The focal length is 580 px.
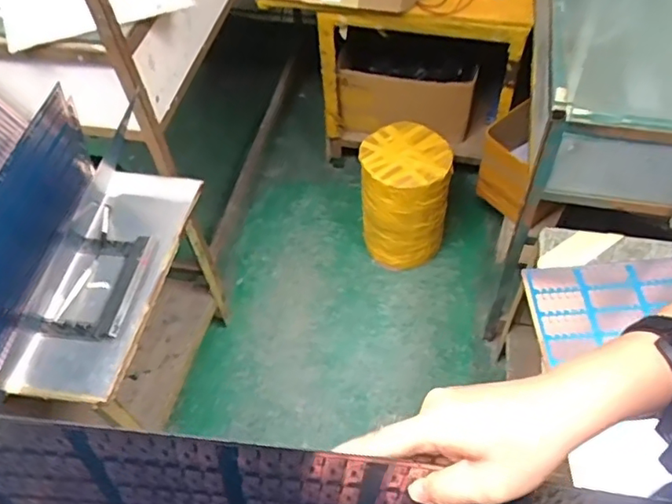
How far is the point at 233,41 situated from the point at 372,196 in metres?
0.67

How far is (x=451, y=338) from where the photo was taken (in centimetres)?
142.0

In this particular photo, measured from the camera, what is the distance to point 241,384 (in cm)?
136.7

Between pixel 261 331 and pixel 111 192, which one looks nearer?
pixel 111 192

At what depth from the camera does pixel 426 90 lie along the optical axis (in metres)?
1.56

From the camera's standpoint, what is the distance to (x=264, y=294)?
1498 mm

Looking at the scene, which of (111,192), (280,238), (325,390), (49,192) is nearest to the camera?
(49,192)

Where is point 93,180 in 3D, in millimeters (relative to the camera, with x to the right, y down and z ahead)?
(-445, -133, 1092)

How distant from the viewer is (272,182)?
5.707ft

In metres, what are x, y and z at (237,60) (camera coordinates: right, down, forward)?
(-0.288, -0.564, 1.715)

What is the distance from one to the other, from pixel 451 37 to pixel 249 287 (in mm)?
815

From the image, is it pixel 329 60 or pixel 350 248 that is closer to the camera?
pixel 329 60

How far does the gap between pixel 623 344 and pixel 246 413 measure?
107.1 cm

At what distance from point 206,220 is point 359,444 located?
1.43 meters

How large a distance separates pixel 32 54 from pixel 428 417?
913mm

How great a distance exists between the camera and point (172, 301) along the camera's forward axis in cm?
139.1

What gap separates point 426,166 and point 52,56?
0.80 m

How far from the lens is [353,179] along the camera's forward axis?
1.83m

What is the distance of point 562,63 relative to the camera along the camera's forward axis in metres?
1.21

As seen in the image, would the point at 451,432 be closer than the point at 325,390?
Yes

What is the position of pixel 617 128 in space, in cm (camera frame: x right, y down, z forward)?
(42.6, -18.7, 85.0)

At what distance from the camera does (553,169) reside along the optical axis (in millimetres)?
929

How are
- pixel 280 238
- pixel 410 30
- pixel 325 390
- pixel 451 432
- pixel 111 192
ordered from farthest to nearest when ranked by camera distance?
pixel 280 238, pixel 410 30, pixel 325 390, pixel 111 192, pixel 451 432
